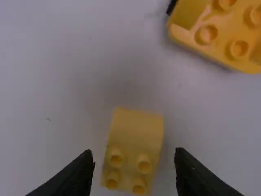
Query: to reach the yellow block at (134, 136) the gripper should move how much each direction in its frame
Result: Roughly 0.0 cm left, 1.5 cm up and 0.1 cm forward.
